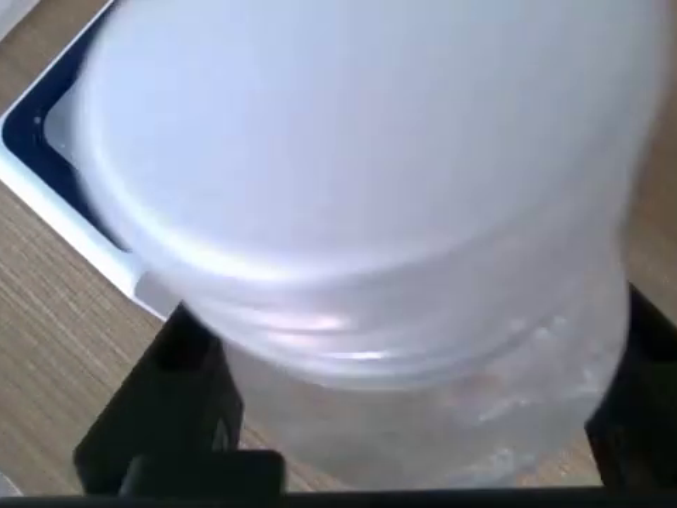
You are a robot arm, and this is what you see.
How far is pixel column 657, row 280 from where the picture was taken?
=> 8.5 in
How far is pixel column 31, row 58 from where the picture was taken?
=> 10.1 in
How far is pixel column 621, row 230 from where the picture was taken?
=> 8.6 in
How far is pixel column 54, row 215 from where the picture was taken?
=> 6.7 in
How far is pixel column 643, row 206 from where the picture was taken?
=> 8.9 in
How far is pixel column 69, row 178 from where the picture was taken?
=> 6.8 in
